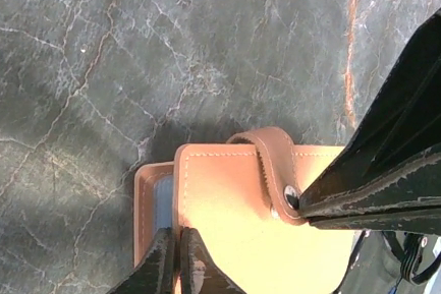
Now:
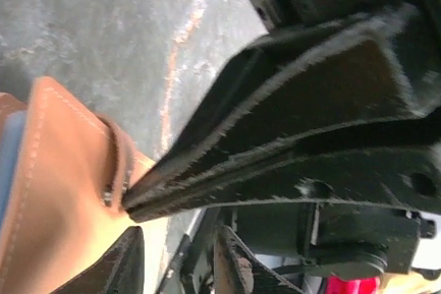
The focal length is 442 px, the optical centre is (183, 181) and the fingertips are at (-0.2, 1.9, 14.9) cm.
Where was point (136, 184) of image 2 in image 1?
[308, 190]
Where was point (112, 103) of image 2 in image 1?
[276, 102]
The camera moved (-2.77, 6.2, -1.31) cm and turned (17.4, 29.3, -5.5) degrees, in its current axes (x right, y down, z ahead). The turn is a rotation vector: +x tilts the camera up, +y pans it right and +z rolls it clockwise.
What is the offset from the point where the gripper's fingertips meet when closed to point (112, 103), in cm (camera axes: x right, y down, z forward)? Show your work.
Same point in image 1: (276, 102)
Lens distortion: small
With the camera's turn undone = (276, 102) rotated by (-17.4, -29.3, 5.5) degrees = (44, 238)
Parallax in y = 238 - 103 = 135 px
Pixels from centre = 238 - 181 = 57 px
Depth = (focal length × move down - pixels from centre × move ahead) / parallax = (442 × 6.2 - 57 × (-1.31)) / 135 = (2740.4 - (-74.67)) / 135 = 2815.07 / 135 = 20.9 cm
Right of the camera = (x - centre x) × depth / focal length = (112 - 183) × 20.9 / 442 = -3.4 cm
Down from the camera = (y - centre y) × depth / focal length = (103 - 181) × 20.9 / 442 = -3.7 cm
From the fingertips = (right, down, depth) - fingertips = (-3.4, -3.7, 20.9) - (-0.2, 1.9, 14.9) = (-3.2, -5.6, 6.0) cm
Between the fingers? no
